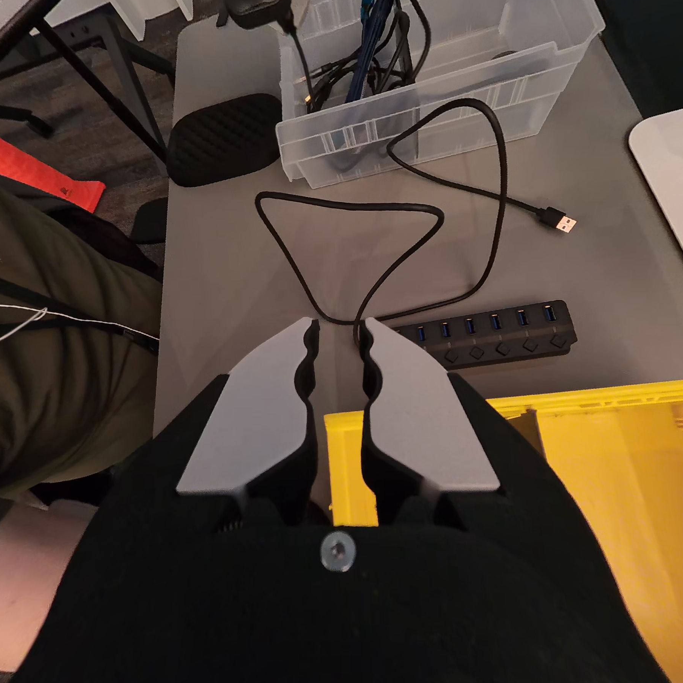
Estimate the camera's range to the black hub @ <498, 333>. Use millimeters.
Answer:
272mm
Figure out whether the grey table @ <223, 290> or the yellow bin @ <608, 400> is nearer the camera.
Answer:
the yellow bin
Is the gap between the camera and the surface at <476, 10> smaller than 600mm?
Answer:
yes
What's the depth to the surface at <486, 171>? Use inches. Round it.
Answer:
13in
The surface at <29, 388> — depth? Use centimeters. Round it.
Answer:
32cm
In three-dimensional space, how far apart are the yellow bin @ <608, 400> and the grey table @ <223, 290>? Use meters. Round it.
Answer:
0.38m
